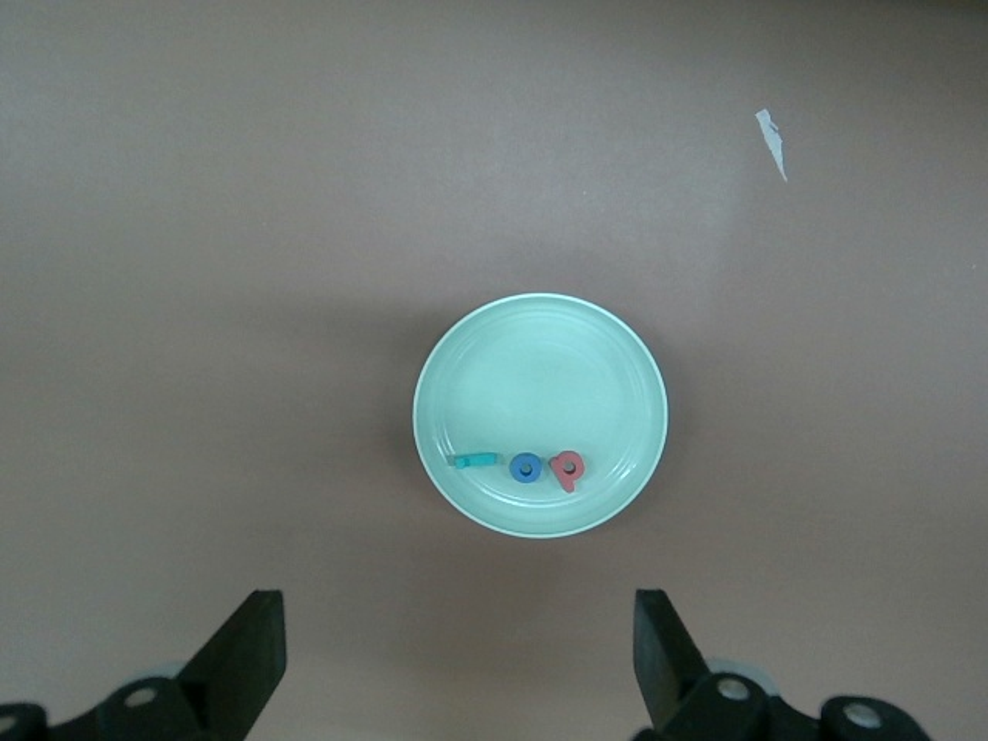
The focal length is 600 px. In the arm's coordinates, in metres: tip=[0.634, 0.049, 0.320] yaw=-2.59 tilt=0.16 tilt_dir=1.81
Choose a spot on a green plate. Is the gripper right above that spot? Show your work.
Green plate: pixel (542, 355)
Spot straight below the gripper: (505, 359)
Gap right in the image: about 0.029 m
Gap up in the image: about 0.002 m
Image right, in the arm's axes = (cos(yaw), sin(yaw)) = (cos(-2.59), sin(-2.59)) = (-0.852, -0.524)
Image up, in the arm's axes = (-sin(yaw), cos(yaw)) = (0.524, -0.852)
Move = gap right * image right + gap up * image up = 0.029 * (-0.852, -0.524) + 0.002 * (0.524, -0.852) = (-0.024, -0.017) m
New position = tip + move = (0.634, 0.049) + (-0.024, -0.017) = (0.610, 0.032) m
Distance to move = sqrt((-0.024)^2 + (-0.017)^2) = 0.029 m
Lined up (within 0.02 m)? 0.029 >= 0.02, so no
